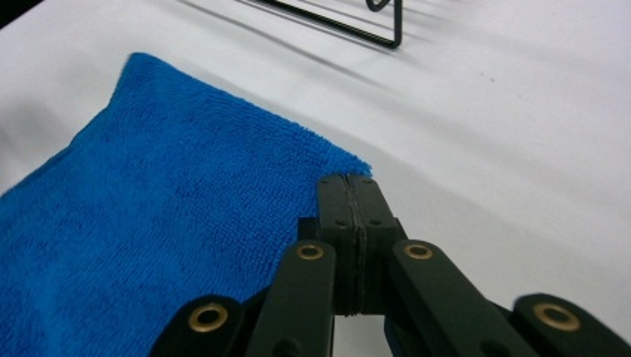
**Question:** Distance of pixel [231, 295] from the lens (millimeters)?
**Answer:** 107 mm

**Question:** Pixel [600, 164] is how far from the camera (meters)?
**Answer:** 0.126 m

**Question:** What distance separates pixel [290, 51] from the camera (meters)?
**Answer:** 0.197 m

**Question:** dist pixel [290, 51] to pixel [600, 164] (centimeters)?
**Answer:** 16.2 cm

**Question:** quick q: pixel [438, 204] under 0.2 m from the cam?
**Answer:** yep

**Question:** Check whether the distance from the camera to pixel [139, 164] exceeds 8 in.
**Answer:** nope

